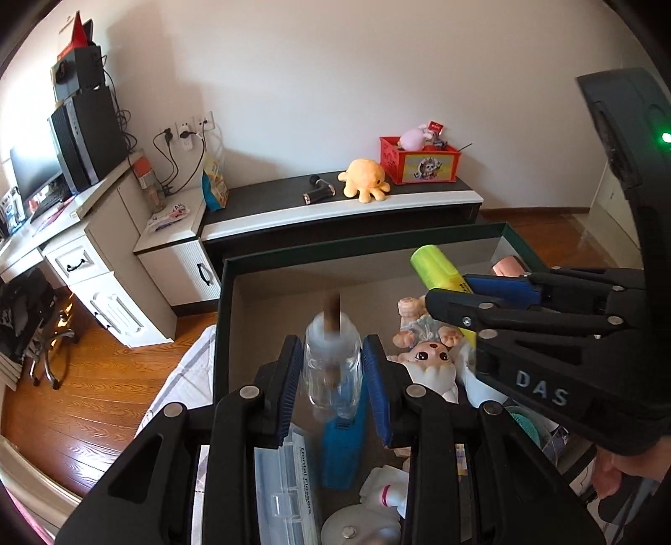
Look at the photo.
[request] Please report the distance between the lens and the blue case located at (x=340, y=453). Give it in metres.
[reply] I'd say 0.129 m.
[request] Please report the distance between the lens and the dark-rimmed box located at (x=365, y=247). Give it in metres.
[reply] I'd say 0.214 m.
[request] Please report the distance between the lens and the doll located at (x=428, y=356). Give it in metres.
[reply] I'd say 0.148 m.
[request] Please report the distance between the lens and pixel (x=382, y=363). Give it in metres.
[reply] I'd say 0.093 m.
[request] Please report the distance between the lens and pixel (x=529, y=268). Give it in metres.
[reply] I'd say 0.195 m.
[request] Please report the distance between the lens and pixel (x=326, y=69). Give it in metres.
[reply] I'd say 0.804 m.
